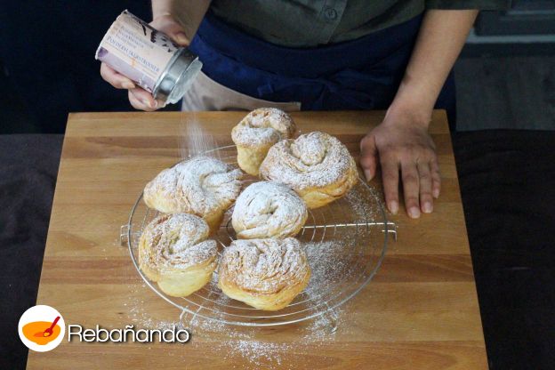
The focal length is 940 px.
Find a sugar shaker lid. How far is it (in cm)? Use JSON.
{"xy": [177, 76], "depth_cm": 104.4}
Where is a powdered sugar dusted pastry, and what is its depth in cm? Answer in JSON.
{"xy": [195, 189], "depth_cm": 107.7}
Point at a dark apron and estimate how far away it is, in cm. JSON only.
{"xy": [313, 67], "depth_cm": 129.6}
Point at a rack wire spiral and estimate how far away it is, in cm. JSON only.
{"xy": [322, 238], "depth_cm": 113.8}
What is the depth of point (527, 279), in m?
1.234
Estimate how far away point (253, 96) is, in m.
1.352
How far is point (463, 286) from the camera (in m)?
1.095
